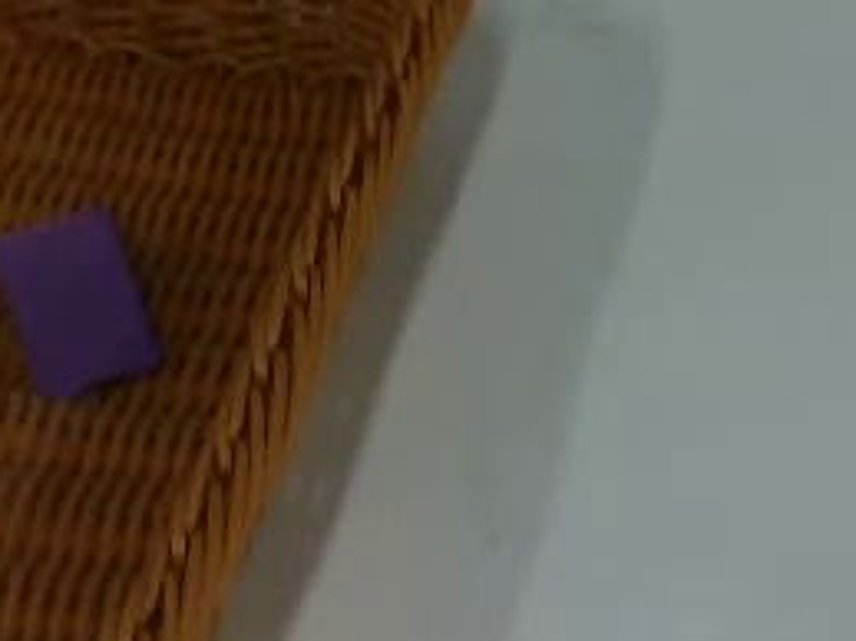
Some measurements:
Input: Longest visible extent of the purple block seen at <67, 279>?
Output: ~4.3 centimetres.
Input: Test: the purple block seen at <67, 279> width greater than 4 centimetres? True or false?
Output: False.
